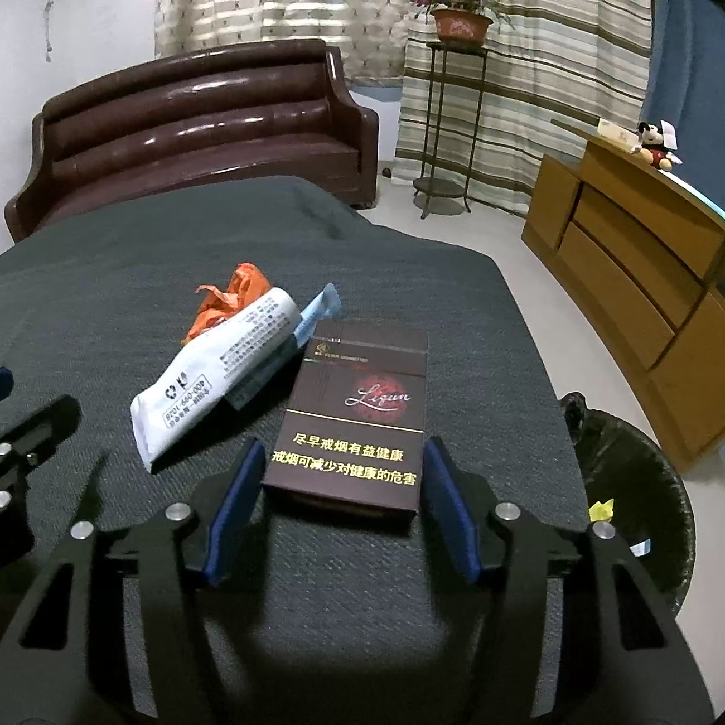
Looking from the camera, where would a wedge on the dark cigarette pack stop it from drifting sideways into the white wrapper located at [216, 358], left or right? -> left
Of the white wrapper located at [216, 358] or the dark cigarette pack, which would a right-moving sweep hit last? -> the dark cigarette pack
